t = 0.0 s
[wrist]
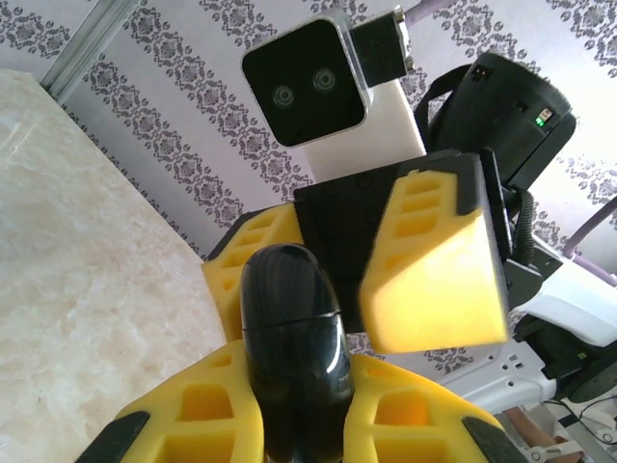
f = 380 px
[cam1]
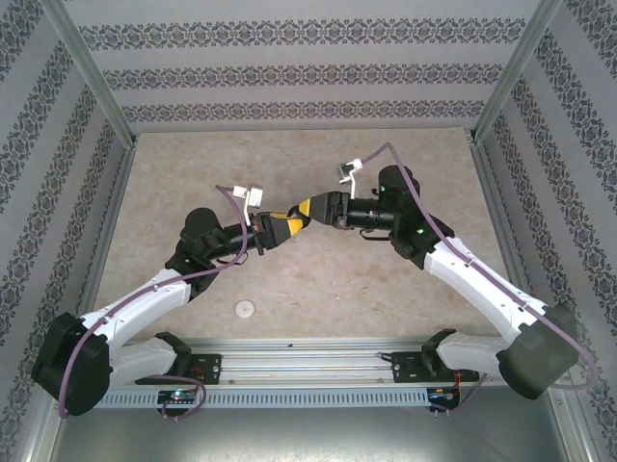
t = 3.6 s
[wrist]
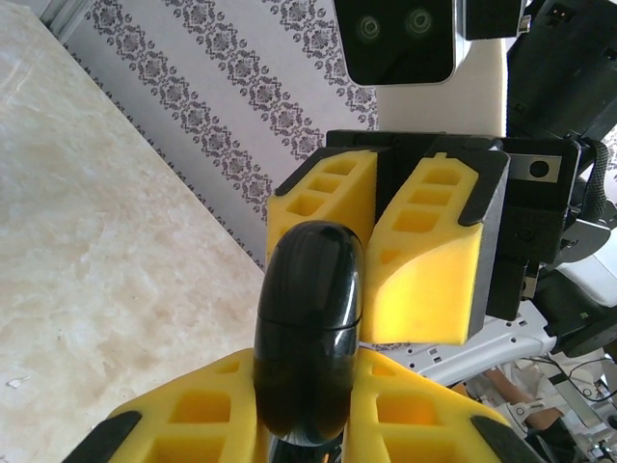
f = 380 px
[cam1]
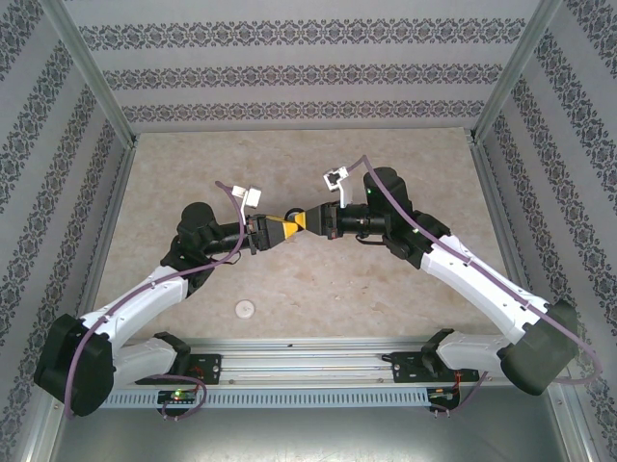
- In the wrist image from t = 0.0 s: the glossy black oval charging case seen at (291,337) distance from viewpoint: 7 cm
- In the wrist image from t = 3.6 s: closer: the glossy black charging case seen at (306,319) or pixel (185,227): the glossy black charging case seen at (306,319)
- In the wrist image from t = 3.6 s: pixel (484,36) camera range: 13 cm
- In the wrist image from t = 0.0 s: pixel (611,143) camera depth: 62 cm
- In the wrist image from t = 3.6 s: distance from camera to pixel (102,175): 52 cm
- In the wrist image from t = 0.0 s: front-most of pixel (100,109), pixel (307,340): pixel (307,340)
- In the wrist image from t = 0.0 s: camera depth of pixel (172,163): 75 cm
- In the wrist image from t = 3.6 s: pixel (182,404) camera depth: 7 cm
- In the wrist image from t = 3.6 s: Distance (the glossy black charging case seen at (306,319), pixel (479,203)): 6 cm
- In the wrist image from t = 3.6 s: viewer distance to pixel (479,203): 10 cm
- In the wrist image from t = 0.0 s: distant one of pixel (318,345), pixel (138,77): pixel (138,77)
